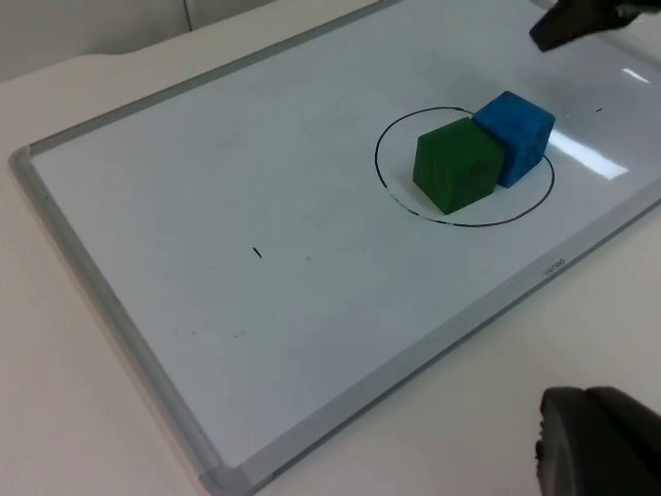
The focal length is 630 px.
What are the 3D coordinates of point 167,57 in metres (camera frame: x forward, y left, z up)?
(0.683, 0.179, 0.217)

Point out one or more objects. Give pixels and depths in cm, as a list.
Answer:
- blue cube [516, 133]: 50.4 cm
- green cube [457, 166]: 48.3 cm

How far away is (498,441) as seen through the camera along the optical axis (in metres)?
0.398

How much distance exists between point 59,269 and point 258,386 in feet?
0.637

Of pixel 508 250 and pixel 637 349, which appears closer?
pixel 637 349

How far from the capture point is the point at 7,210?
0.538 metres

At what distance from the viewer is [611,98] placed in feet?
2.015

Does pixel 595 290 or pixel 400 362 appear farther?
pixel 595 290

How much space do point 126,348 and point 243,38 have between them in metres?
0.403

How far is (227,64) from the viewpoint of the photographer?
0.666 meters

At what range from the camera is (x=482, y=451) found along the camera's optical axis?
0.394 m

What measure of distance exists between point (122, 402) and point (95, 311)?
3.22 inches

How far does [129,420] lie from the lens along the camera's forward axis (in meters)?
0.412

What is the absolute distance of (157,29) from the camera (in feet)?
2.412

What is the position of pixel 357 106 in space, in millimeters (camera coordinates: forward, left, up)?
(615, -22, 148)

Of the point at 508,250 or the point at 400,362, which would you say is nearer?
the point at 400,362

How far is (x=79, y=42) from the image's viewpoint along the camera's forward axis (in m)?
0.690

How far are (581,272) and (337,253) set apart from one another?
18.6cm
